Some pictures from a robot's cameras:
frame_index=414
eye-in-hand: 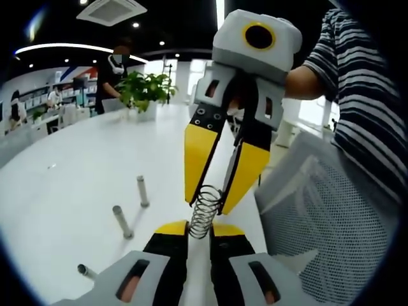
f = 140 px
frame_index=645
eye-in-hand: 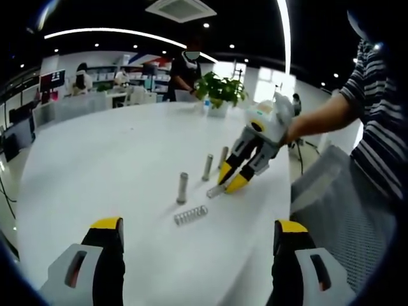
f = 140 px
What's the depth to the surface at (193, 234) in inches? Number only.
6.7
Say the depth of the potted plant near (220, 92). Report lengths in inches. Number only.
33.7
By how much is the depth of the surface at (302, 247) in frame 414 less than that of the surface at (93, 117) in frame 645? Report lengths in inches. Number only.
19.1
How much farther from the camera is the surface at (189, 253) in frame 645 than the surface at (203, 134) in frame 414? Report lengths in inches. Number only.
2.3
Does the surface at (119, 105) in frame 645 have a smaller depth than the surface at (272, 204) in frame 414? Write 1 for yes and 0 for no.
0
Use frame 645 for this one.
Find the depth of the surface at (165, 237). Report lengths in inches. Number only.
6.2
